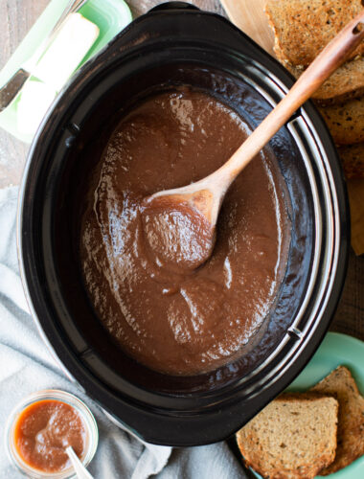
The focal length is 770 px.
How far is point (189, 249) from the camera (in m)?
0.639
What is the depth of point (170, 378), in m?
0.642
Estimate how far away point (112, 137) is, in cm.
65.0
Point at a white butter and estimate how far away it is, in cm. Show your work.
Location: (66, 51)
Edges: (44, 82), (87, 20)
Span in pixels = sqrt((87 - 44)^2 + (82 - 20)^2) = 75 px
Actual span ≈ 7.2 cm
Distance from the camera = focal length * actual span / span in pixels = 770 * 7.2 / 75 = 73.9 cm
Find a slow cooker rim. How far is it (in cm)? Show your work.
Location: (21, 214)
Edges: (21, 268), (308, 107)
Span in pixels = sqrt((308 - 21)^2 + (268 - 107)^2) = 329 px
Actual span ≈ 24.7 cm
Distance from the camera = focal length * actual span / span in pixels = 770 * 24.7 / 329 = 57.8 cm
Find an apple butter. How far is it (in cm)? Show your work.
Location: (166, 277)
Edges: (174, 90), (189, 372)
Span in pixels = sqrt((189 - 174)^2 + (372 - 90)^2) = 282 px
Actual span ≈ 23.6 cm
Distance from the camera = focal length * actual span / span in pixels = 770 * 23.6 / 282 = 64.4 cm
